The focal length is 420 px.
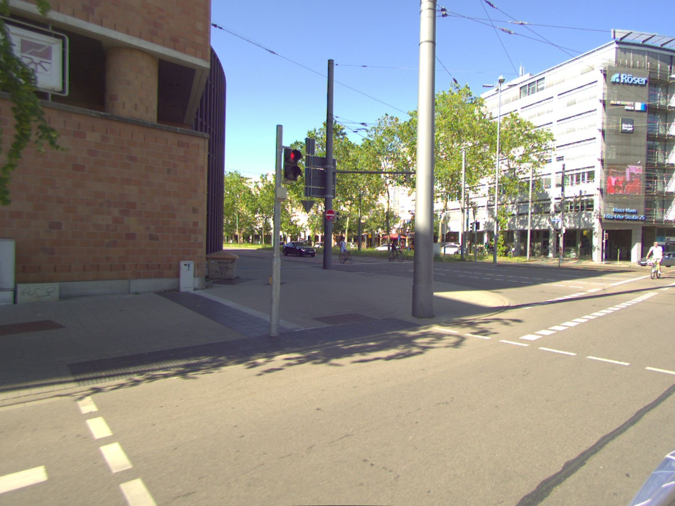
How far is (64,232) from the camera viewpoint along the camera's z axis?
33.6ft

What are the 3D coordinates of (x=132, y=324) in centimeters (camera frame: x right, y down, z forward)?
(-370, 123, 762)

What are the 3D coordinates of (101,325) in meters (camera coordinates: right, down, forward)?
(-4.15, 1.23, 7.46)

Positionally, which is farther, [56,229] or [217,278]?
[217,278]

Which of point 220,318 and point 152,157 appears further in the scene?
point 152,157

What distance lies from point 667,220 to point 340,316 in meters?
57.5

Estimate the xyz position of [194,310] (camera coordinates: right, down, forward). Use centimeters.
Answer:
(-309, 120, 914)

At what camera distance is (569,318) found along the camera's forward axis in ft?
29.9

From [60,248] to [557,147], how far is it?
47.0m

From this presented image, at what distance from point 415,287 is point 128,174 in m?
7.96

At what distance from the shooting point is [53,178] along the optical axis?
1010cm

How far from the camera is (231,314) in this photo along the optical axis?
8.76m

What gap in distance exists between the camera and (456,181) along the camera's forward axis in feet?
154

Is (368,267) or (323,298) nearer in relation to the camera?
(323,298)

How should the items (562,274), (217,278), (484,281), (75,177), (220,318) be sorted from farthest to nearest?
1. (562,274)
2. (484,281)
3. (217,278)
4. (75,177)
5. (220,318)

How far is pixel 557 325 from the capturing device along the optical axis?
8.32 meters

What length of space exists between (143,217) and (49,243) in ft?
7.31

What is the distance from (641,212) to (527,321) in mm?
49452

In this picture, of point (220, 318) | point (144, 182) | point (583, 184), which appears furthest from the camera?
point (583, 184)

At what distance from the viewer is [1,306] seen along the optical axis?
8.86 m

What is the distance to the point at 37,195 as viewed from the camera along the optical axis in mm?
9910

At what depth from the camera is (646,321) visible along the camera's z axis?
880 cm

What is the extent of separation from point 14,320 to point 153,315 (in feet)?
7.47
